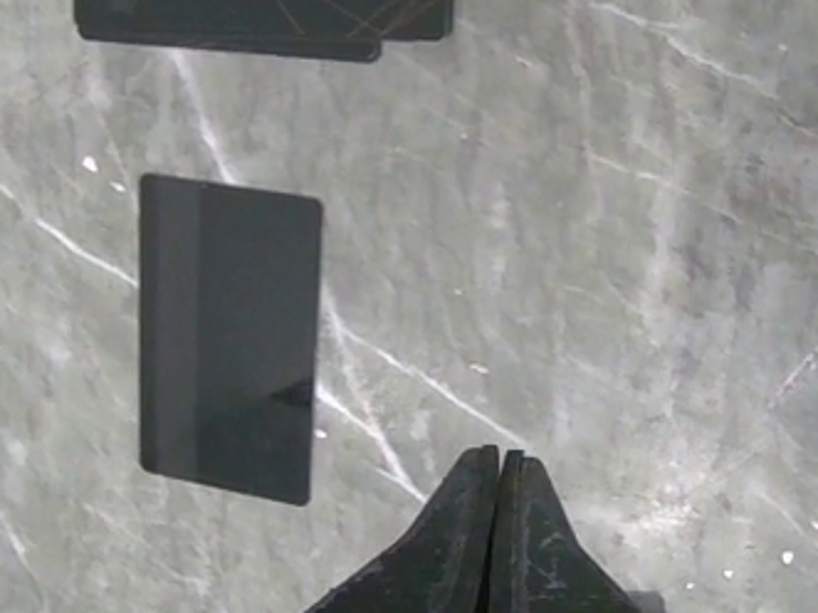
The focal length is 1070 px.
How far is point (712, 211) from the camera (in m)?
0.247
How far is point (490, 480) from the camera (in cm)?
12.9
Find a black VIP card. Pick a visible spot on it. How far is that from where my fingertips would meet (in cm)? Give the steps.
Where the fingertips would meet: pixel (507, 478), depth ≈ 14.9 cm
Black VIP card: pixel (228, 240), depth ≈ 28.1 cm
Ahead = object depth − fingertip depth = 28.1 − 14.9 = 13.2 cm
Right of the fingertips ≈ -7.9 cm
Down from the fingertips ≈ -4.7 cm
Distance = √(ahead² + right² + down²) = √(13.2² + (-7.9)² + (-4.7)²) = 16.1 cm
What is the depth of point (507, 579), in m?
0.097
